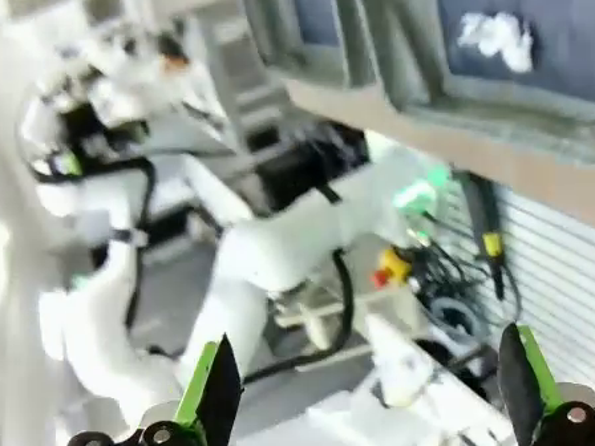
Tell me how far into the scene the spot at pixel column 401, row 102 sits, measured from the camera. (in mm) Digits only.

518

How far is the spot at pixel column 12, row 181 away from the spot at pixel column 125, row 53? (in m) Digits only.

4.807

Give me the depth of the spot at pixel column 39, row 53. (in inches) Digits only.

205.3

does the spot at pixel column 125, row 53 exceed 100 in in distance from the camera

no

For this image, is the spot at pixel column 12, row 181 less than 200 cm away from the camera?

no

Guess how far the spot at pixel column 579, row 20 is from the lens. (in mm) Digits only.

335

